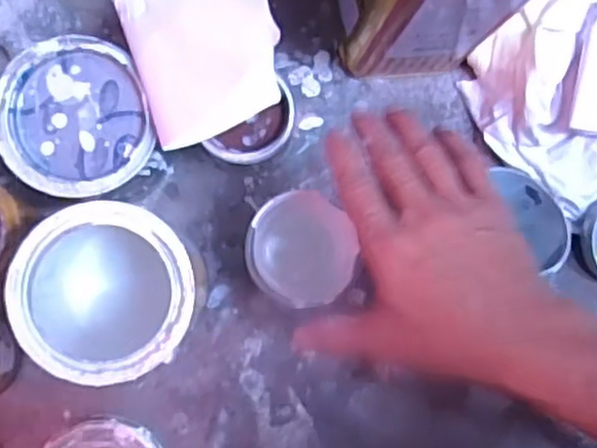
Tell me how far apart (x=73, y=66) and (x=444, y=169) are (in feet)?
0.797

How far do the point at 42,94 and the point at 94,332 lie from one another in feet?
0.634

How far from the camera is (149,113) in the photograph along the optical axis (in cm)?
43.8

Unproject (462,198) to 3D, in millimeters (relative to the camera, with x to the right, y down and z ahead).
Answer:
(90, -14, 375)

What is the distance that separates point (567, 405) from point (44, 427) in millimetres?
396

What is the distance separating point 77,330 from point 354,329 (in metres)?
0.250

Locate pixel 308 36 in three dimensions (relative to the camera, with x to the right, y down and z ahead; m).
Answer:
(0.009, -0.155, 0.569)

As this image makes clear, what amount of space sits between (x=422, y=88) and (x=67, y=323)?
0.340 meters

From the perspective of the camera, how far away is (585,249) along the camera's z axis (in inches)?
21.95

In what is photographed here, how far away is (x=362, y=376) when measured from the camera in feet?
1.836

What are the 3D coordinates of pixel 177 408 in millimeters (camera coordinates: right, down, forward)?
(-93, 144, 547)

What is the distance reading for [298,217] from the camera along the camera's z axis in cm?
54.1

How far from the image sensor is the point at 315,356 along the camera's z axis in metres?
0.560

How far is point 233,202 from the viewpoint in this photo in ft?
1.841

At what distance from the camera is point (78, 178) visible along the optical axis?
441 mm

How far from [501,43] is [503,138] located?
0.076 metres

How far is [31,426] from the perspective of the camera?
1.777 ft

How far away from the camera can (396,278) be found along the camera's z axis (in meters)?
0.364
